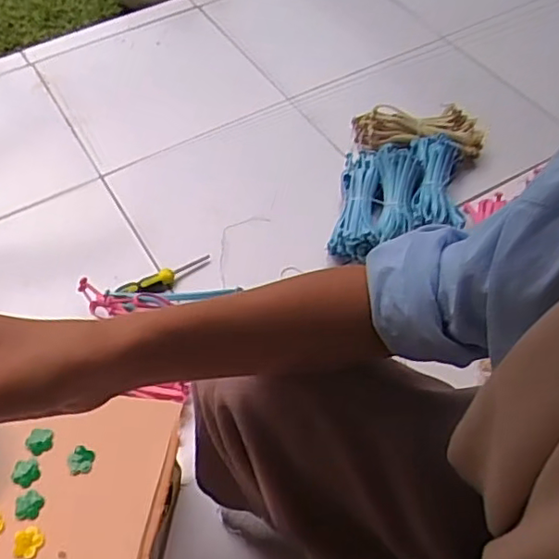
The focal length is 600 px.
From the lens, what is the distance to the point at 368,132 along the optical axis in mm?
1021

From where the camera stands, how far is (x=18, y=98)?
3.948ft

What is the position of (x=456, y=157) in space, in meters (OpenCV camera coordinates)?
(0.296, -0.203, 0.995)

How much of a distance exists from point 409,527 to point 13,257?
76.89 inches

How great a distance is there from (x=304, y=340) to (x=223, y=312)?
0.059m

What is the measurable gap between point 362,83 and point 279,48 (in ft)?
1.206

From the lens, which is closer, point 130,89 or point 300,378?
point 300,378

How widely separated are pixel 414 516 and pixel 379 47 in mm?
1379

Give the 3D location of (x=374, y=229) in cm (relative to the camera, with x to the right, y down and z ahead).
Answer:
(14.0, -7.4, 87.9)

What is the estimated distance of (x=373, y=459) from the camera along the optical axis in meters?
0.438

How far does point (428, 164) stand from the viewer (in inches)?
37.58

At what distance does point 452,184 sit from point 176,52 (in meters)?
0.689

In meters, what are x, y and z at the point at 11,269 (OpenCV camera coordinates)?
(-0.958, -0.035, 2.129)

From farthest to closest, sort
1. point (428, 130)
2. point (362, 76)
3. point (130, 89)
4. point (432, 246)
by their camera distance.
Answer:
point (130, 89)
point (362, 76)
point (428, 130)
point (432, 246)

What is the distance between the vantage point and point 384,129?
1.009 m

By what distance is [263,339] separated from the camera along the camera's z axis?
341 millimetres

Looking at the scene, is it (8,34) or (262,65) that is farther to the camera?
(8,34)

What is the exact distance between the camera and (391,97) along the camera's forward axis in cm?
119.3

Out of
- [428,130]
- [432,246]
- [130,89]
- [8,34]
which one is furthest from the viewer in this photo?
[8,34]

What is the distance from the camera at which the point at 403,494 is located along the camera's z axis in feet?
1.471

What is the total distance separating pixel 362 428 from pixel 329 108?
848mm

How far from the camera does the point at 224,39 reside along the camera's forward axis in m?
1.356

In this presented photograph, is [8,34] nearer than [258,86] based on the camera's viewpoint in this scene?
No
